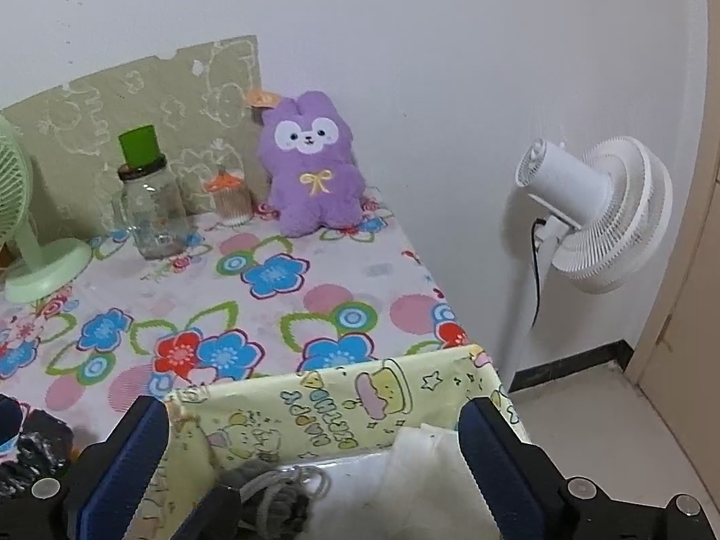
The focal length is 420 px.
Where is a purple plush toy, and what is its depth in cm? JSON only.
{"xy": [317, 185], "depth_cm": 55.1}
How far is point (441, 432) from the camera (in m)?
0.228
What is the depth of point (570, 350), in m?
1.099
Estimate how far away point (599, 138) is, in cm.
68.7
